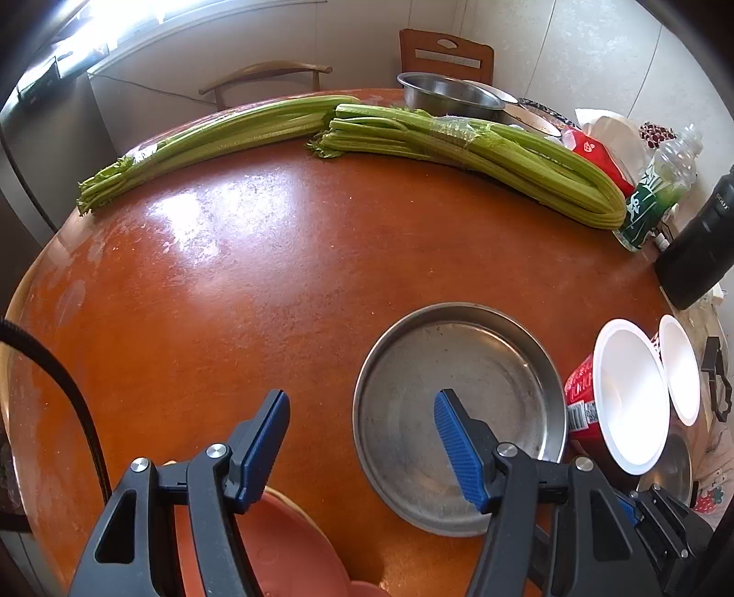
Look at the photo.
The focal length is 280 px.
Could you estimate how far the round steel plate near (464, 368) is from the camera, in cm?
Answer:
17.2 centimetres
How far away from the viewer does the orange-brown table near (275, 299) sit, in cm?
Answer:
18.9 centimetres
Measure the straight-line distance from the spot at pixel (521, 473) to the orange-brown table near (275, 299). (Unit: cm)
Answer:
17.5 centimetres
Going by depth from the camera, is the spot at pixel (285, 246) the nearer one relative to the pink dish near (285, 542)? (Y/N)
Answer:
N
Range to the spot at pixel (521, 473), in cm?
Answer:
6.2 centimetres
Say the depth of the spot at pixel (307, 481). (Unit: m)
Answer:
0.138 metres
